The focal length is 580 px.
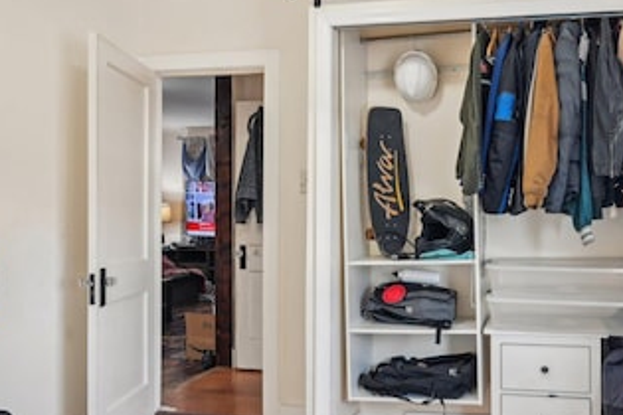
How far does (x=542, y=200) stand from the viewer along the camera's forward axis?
2.24 meters

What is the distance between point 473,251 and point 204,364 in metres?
2.69

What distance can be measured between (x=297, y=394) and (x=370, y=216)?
1059 mm

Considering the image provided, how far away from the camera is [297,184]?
3137mm

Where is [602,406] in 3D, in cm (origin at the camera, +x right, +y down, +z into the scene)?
(122, 83, 231)

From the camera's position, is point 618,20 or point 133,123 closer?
point 618,20

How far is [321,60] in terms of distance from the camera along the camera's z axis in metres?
2.61

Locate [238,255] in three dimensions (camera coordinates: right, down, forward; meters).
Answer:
(-0.51, 0.35, 4.41)

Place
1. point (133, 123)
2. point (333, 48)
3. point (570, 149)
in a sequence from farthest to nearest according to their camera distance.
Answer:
point (133, 123), point (333, 48), point (570, 149)

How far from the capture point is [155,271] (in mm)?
3388

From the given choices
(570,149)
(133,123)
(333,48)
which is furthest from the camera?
(133,123)

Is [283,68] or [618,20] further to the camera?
[283,68]

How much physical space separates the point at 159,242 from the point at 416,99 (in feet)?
5.40

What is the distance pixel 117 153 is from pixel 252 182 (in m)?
1.33

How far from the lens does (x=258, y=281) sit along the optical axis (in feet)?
14.5

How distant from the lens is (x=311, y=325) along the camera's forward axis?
8.69 ft

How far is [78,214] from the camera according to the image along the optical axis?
3101 millimetres

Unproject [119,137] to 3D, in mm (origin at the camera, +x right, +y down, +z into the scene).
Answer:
(-921, -350, 3007)

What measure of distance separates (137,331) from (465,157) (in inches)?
76.4

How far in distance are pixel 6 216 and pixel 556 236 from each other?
8.17ft

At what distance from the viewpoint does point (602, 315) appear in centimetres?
250

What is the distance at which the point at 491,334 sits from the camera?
2470 millimetres

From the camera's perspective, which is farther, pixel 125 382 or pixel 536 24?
pixel 125 382
